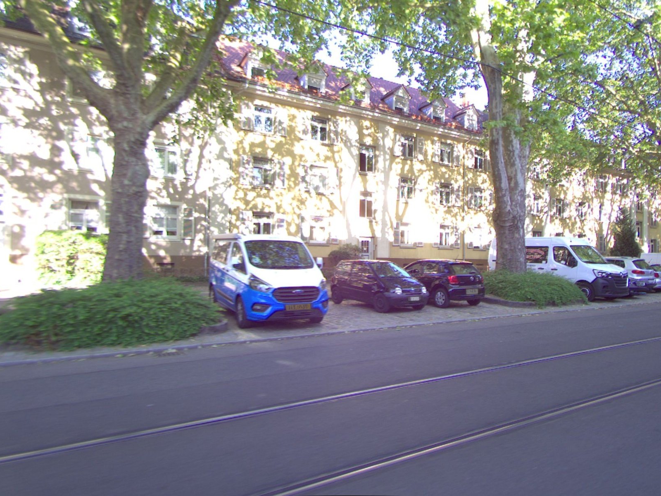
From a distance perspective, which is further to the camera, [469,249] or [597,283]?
[469,249]

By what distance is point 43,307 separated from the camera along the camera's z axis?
23.3 ft

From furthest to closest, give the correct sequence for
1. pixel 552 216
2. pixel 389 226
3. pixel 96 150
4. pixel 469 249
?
pixel 552 216 > pixel 469 249 > pixel 389 226 > pixel 96 150

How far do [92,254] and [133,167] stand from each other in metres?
9.35

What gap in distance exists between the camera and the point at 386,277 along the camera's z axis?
11.5m

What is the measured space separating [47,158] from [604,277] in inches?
904

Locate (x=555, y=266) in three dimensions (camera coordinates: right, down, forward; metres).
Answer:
(8.90, 0.71, 15.67)

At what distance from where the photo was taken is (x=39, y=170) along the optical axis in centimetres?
1813

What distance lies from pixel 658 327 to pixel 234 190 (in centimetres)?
1901

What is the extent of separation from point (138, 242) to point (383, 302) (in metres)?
6.31

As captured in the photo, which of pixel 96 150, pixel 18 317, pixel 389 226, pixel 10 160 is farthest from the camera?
pixel 389 226

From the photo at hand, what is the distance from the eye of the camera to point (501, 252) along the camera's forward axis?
14725mm

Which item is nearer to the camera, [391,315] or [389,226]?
[391,315]

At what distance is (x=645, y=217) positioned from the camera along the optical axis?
43094 mm

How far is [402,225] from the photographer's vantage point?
27.7 m

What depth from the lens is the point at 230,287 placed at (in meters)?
9.57

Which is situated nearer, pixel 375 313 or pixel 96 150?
pixel 375 313

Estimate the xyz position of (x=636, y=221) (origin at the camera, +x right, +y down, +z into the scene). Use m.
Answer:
(32.96, -2.78, 42.23)

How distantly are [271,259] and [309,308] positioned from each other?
1.39 metres

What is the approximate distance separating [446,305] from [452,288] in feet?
1.77

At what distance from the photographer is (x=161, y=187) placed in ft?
66.8

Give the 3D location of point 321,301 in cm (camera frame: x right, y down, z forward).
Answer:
(-20, 112, 896)

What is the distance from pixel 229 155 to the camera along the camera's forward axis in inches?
865
